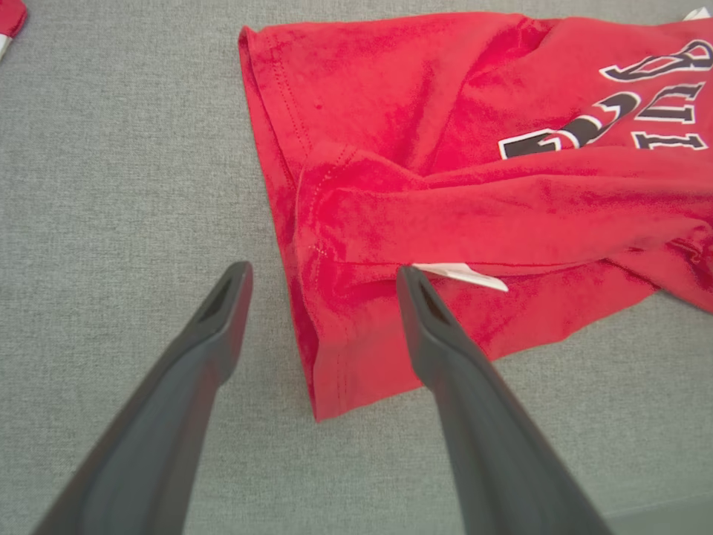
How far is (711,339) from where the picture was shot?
0.827ft

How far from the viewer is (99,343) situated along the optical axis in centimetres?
16.9

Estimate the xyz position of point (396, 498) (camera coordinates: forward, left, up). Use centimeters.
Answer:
(20.7, -2.2, -12.9)

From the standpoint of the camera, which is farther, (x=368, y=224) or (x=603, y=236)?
(x=603, y=236)

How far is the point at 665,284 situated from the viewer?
0.233 m

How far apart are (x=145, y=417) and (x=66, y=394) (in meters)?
0.158

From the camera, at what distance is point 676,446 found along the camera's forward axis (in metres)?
0.248

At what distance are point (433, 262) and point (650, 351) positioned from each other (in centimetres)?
17.4

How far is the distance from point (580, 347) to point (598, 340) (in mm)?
13

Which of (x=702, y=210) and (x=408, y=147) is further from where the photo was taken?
(x=702, y=210)

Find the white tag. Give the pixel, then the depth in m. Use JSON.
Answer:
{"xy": [463, 276], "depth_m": 0.167}

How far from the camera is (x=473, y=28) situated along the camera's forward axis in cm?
22.4

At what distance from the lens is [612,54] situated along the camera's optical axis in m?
0.236

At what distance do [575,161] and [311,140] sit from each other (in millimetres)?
142

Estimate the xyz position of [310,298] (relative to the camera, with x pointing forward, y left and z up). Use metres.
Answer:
(0.147, 0.019, -0.013)

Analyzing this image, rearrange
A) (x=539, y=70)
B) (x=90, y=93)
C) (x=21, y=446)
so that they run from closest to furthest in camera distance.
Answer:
(x=21, y=446)
(x=90, y=93)
(x=539, y=70)

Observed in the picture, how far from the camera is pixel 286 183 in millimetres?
194

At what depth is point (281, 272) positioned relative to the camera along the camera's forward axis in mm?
193
